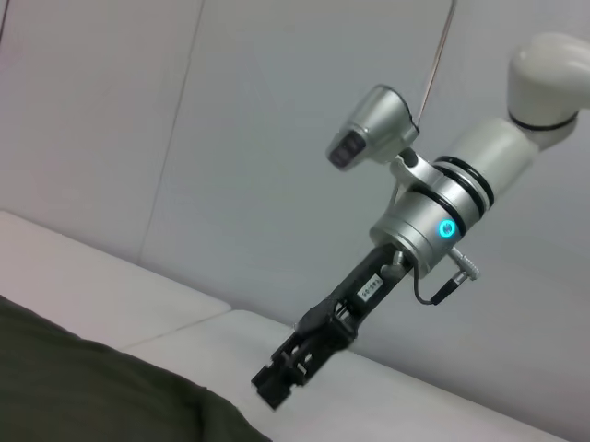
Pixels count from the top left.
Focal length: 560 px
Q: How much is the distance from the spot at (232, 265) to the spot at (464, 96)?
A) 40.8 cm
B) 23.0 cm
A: A) 40.8 cm
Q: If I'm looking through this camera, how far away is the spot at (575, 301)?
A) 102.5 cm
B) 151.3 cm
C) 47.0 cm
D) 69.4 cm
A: D) 69.4 cm
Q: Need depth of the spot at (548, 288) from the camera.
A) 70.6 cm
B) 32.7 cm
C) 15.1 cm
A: A) 70.6 cm
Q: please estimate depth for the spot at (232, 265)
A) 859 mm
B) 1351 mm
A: A) 859 mm
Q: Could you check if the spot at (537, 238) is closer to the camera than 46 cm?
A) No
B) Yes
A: A) No
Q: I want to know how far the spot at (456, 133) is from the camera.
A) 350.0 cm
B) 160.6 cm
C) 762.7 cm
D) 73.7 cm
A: D) 73.7 cm
